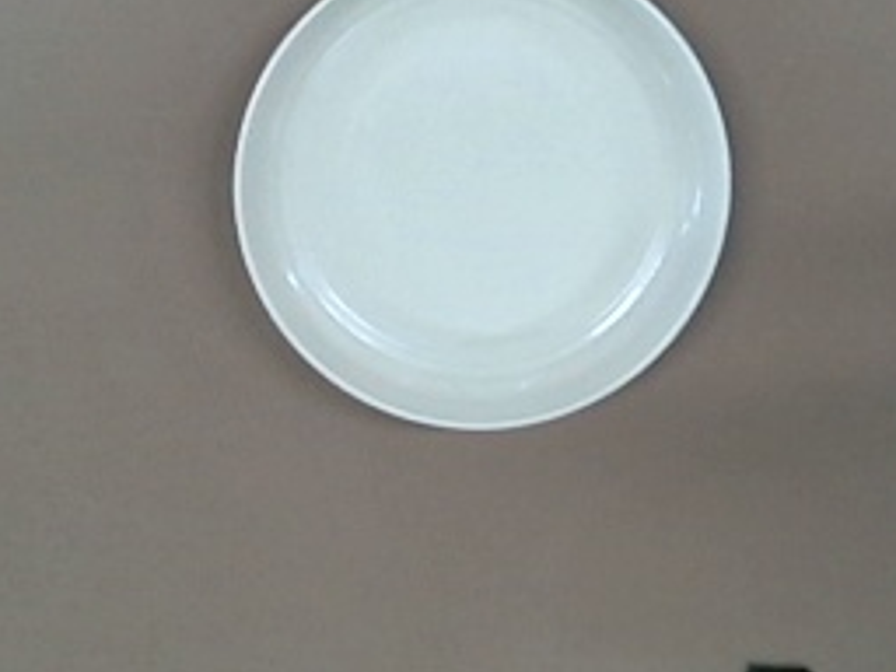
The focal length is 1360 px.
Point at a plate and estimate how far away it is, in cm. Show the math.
Position in the image: (481, 152)
Edge pixels: (236, 185), (729, 185)
Span in pixels = 729 − 236 = 493 px
Actual span ≈ 19.8 cm
Depth = focal length × actual span ÷ span in pixels = 1360 × 19.8 ÷ 493 = 54.6 cm
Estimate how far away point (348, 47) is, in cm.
54.6
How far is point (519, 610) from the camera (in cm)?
59.7
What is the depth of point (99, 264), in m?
0.568
